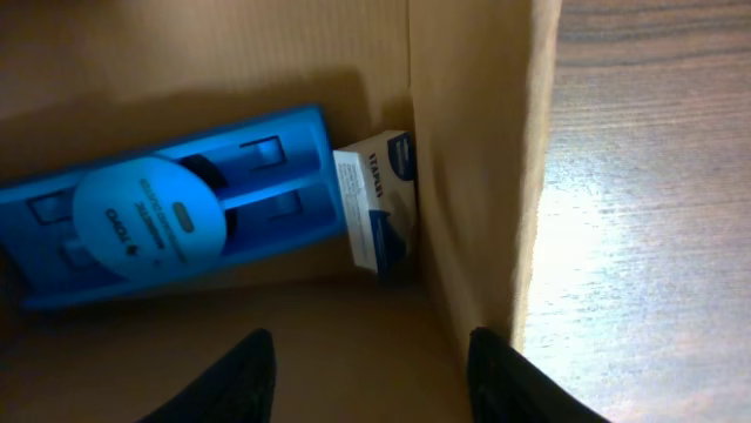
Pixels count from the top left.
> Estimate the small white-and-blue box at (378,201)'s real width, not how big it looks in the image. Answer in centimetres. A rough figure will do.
About 3 cm across.
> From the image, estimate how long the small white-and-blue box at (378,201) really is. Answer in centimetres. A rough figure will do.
close to 6 cm
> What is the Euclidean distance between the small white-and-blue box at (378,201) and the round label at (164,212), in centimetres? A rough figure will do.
About 8 cm apart.
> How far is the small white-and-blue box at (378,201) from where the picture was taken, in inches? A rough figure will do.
Roughly 6 in from the viewpoint.
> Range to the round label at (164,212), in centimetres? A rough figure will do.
About 14 cm from the camera.
